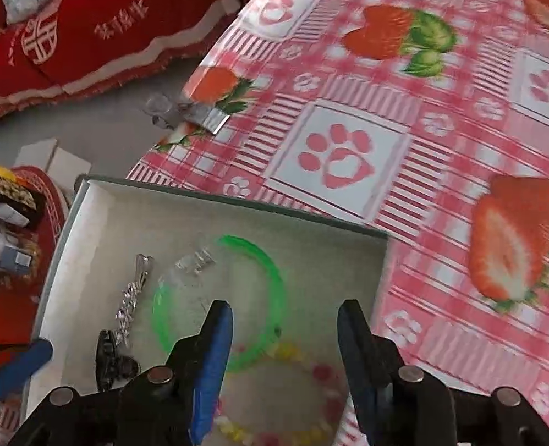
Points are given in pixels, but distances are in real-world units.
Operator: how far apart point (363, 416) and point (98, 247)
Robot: ~22.4 centimeters
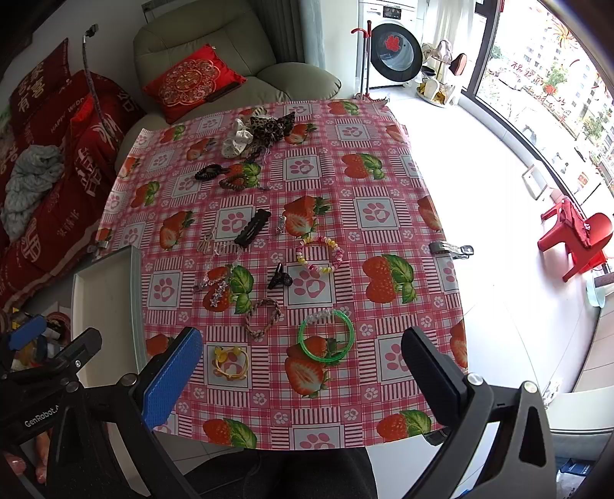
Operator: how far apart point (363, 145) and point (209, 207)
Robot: ~35.8 centimeters
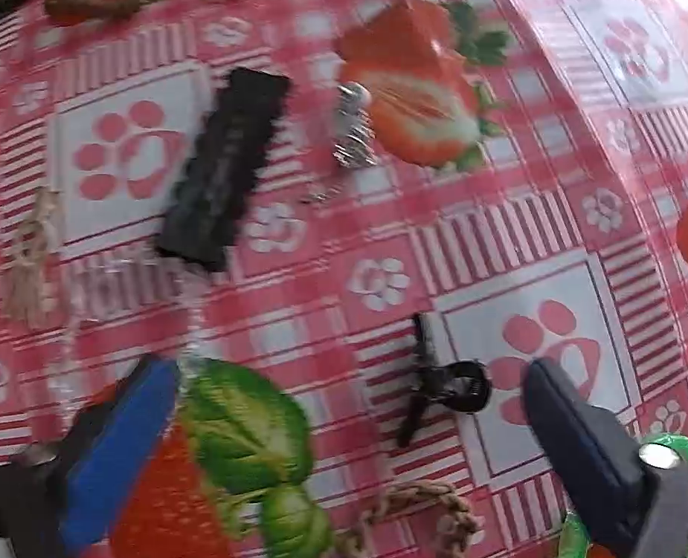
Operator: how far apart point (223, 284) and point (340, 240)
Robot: ~4.3 centimeters
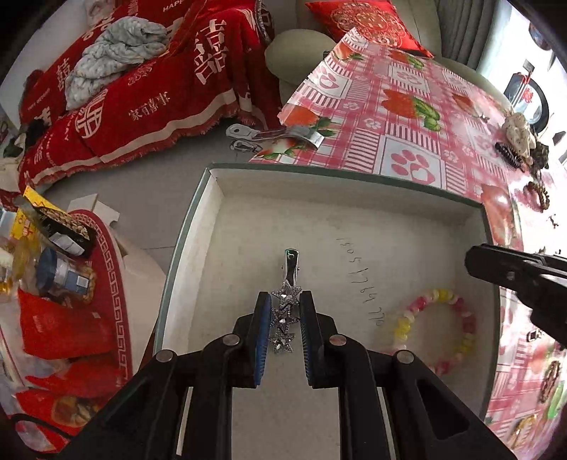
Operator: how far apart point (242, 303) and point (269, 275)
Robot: ~2.5 centimeters
